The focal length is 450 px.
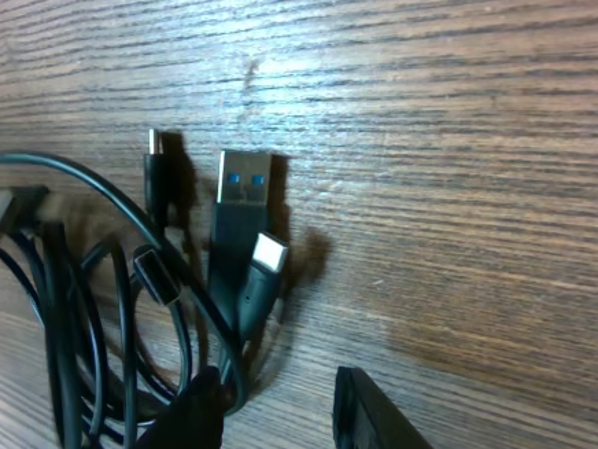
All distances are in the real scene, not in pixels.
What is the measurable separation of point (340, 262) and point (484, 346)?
37 millimetres

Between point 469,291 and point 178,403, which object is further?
point 469,291

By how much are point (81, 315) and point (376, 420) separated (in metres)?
0.121

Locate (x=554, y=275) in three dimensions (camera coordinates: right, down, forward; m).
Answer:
(0.050, 0.010, 0.088)

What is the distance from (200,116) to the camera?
120 mm

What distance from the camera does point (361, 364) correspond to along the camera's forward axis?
11.3 cm

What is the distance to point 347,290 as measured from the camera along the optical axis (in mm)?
110

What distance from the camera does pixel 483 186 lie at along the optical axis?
0.298 feet

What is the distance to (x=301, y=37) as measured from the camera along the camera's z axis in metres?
0.103

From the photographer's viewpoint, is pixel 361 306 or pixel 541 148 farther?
pixel 361 306

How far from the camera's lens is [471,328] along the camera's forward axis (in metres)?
0.098

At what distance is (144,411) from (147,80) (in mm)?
112

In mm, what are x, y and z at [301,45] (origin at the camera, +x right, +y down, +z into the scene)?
(0, -41, 103)

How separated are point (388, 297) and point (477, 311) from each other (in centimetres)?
2.0

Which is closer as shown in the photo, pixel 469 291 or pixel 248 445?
pixel 469 291

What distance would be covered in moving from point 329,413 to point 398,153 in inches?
2.82

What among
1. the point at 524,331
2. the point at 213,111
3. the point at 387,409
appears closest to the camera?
the point at 387,409

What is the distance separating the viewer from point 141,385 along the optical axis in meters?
0.154

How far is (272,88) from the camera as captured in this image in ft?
0.357

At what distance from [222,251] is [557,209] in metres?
0.075

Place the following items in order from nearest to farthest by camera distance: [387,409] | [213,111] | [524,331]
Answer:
[387,409], [524,331], [213,111]

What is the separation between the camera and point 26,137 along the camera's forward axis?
16.0 centimetres

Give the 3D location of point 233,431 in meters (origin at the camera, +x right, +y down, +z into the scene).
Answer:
(-0.021, 0.065, 0.139)
